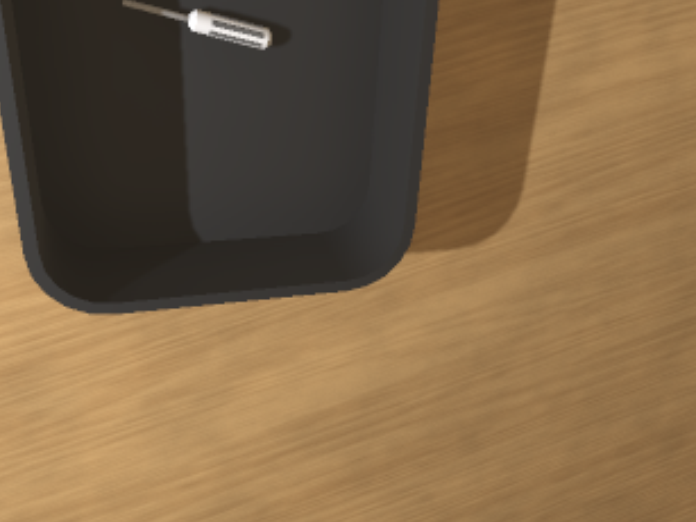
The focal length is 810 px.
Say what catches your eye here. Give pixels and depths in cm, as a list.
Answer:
- screwdriver (216, 26): 40.0 cm
- bin (196, 116): 42.9 cm

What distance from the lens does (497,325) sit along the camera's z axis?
0.560 m

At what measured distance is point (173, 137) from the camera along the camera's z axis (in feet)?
1.413

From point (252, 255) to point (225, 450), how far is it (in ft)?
0.527

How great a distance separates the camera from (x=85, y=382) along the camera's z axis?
486 mm

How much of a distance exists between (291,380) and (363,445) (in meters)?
0.087

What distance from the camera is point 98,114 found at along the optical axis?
415 mm

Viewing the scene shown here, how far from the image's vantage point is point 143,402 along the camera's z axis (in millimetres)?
505

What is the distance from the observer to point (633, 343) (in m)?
0.609

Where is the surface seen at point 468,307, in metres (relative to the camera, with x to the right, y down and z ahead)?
(0.082, 0.032, 0.545)

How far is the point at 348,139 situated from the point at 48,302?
0.189m

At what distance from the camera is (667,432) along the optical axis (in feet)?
2.209

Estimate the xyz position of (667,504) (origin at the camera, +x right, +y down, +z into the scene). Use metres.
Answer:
(0.297, 0.227, 0.724)

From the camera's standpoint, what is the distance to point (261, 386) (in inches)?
20.69
